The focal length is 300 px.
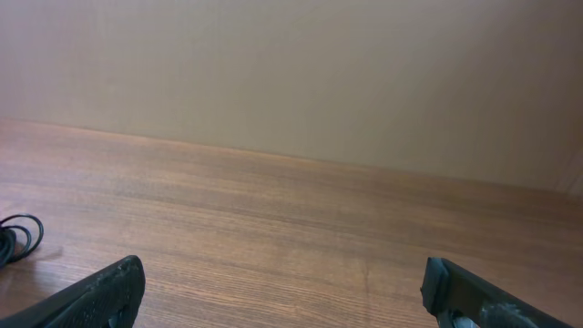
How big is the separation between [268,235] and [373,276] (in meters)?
0.14

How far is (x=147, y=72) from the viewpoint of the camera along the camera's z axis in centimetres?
60.1

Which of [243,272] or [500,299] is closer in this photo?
[500,299]

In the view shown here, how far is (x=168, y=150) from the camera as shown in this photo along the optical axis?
60.5 centimetres

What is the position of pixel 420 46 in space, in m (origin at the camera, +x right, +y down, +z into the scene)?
(0.234, -0.208, 0.522)

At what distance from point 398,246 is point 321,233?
105 millimetres

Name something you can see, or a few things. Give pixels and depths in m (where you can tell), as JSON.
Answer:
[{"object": "cables", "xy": [18, 239]}, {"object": "pale wall", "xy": [291, 74], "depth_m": 0.569}]

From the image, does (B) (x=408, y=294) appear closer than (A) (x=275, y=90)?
Yes

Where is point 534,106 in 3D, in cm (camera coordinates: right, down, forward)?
(45.5, -10.6, 54.2)

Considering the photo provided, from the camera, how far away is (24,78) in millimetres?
640

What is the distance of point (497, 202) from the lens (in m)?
0.54

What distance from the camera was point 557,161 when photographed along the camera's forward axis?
1.903 ft

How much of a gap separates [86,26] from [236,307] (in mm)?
608

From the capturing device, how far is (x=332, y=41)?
53.5 cm

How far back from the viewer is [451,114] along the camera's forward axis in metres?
0.57

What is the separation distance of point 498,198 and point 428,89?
243 millimetres

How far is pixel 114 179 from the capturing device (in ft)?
1.60

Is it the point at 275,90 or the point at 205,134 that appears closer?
the point at 275,90
